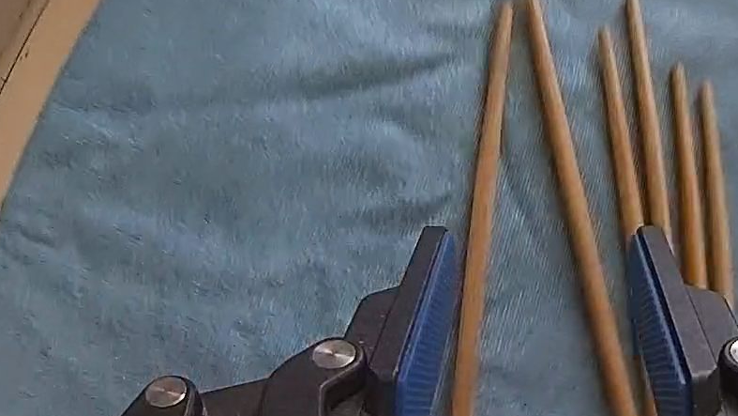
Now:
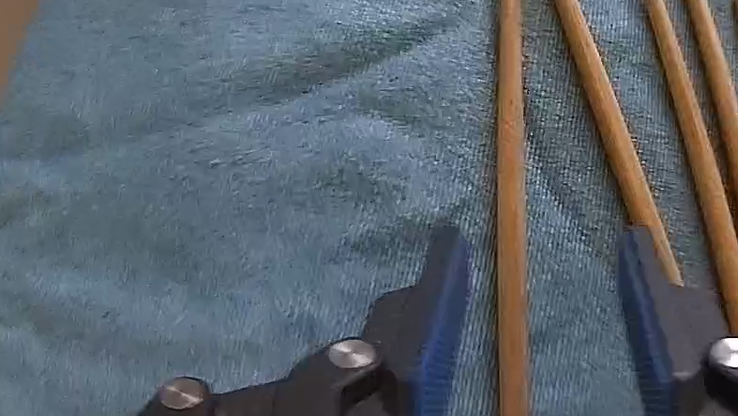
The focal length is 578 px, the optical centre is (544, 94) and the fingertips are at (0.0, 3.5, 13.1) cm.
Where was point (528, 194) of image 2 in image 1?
[497, 194]
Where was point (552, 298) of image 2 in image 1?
[504, 274]
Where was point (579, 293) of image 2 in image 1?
[525, 273]
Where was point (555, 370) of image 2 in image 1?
[500, 330]
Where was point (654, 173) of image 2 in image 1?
[590, 195]
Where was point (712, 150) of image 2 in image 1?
[637, 185]
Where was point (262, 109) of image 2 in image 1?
[303, 102]
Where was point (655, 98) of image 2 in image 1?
[599, 139]
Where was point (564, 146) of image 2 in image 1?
[526, 165]
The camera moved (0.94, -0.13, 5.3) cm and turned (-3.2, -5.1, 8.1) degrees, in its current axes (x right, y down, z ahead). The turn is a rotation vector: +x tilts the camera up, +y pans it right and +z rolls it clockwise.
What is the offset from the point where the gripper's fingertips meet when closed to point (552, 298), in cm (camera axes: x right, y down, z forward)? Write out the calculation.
In image 1: (504, 274)
Lens distortion: small
Without the rotation = (504, 274) rotated by (3.2, 5.1, -8.1) degrees = (579, 239)
Parallax in y = 239 - 298 = -59 px
Pixels from centre = 239 - 94 = 145 px
Depth = (focal length * move down - pixels from centre * move ahead) / parallax = (578 * (-0.13) - 145 * 5.3) / (-59) = (-75.14 - 768.5) / (-59) = -843.64 / (-59) = 14.3 cm
Right of the camera ≈ 0.2 cm
Down from the camera ≈ 5.3 cm
Offset = (right, down, depth) - fingertips = (0.2, 5.3, 14.3) - (0.0, 3.5, 13.1) = (0.2, 1.8, 1.2) cm
Is that point where the fingertips would close? no
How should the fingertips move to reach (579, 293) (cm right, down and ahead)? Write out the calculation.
In image 1: (525, 273)
Lens distortion: small
Without the rotation = (525, 273) rotated by (3.2, 5.1, -8.1) degrees = (599, 236)
Parallax in y = 236 - 293 = -57 px
Pixels from centre = 236 - 94 = 142 px
Depth = (focal length * move down - pixels from centre * move ahead) / parallax = (578 * (-0.13) - 142 * 5.3) / (-57) = (-75.14 - 752.6) / (-57) = -827.74 / (-57) = 14.5 cm
Right of the camera ≈ 0.9 cm
Down from the camera ≈ 5.2 cm
Offset = (right, down, depth) - fingertips = (0.9, 5.2, 14.5) - (0.0, 3.5, 13.1) = (0.9, 1.7, 1.4) cm
Is that point where the fingertips would close? no
